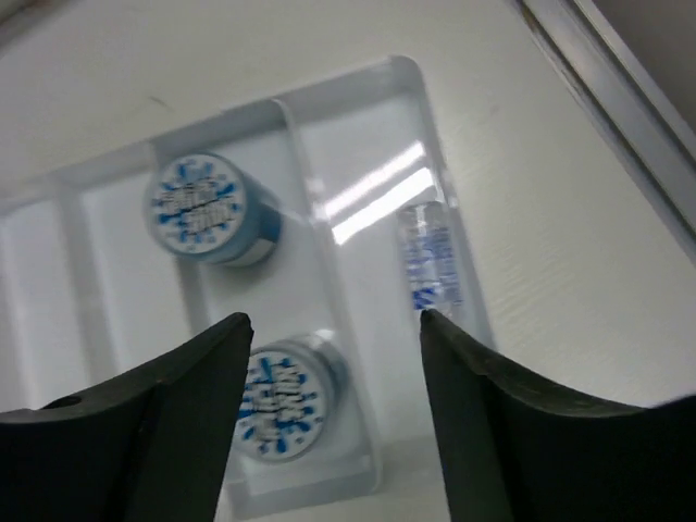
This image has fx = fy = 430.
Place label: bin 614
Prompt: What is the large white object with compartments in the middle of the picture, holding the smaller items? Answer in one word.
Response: Tray

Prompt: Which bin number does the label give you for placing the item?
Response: Bin 614

Prompt: Give me the depth of the tube seen at <431, 259>. Say it as you would aloud.
Response: twelve inches

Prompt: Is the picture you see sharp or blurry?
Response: The picture is somewhat blurry, so fine print is hard to read.

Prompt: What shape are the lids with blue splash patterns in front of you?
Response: The lids are round.

